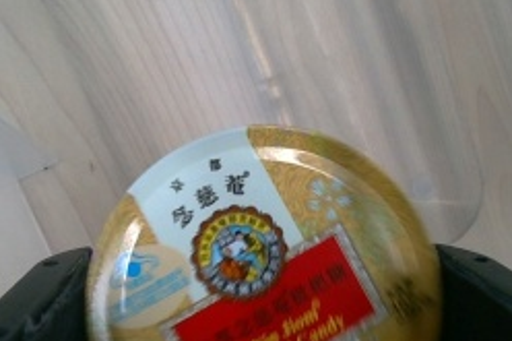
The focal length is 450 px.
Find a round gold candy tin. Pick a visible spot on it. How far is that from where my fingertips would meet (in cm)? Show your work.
Where the fingertips would meet: at (257, 266), depth ≈ 11.2 cm
Round gold candy tin: at (263, 271), depth ≈ 7.8 cm
Forward = object depth − fingertip depth = 7.8 − 11.2 = -3.4 cm
Right of the fingertips ≈ -0.2 cm
Down from the fingertips ≈ -0.1 cm
Straight-line distance = √(forward² + right² + down²) = √((-3.4)² + (-0.2)² + (-0.1)²) = 3.4 cm
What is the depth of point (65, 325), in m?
0.076
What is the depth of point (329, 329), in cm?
7.9
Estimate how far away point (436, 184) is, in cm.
18.8
